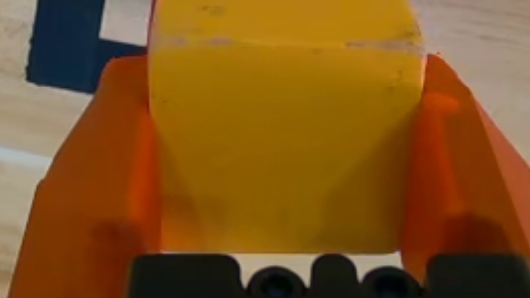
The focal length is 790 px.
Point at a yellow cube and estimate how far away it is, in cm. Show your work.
Location: (287, 53)
Edge pixels: (151, 99), (417, 102)
Size in the image = √((417 - 151)² + (102 - 99)²) = 266 px
True size ≈ 4.2 cm
Depth = focal length × true size / size in the image = 790 × 4.2 / 266 = 12.5 cm
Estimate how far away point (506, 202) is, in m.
0.104
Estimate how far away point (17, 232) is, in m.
0.272
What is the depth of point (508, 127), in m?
0.246
